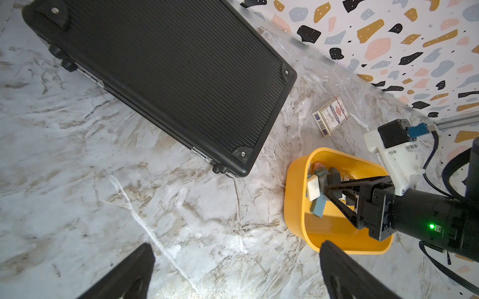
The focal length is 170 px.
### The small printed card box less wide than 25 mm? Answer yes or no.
No

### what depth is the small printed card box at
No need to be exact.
377 mm

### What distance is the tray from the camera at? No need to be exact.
279 mm

